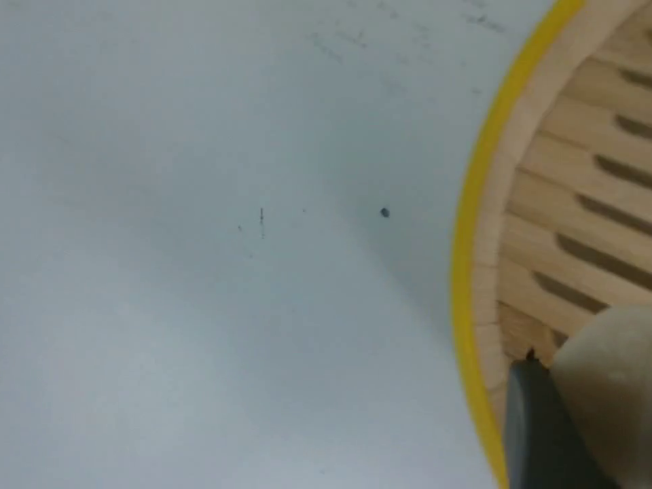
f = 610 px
> Tell me the distance from the viewpoint to the spot at pixel (x=178, y=437).
292 mm
> Tell me the distance from the viewpoint to the spot at pixel (x=69, y=64).
371 mm
> Tell me the distance from the viewpoint to the spot at pixel (x=428, y=415).
233 mm
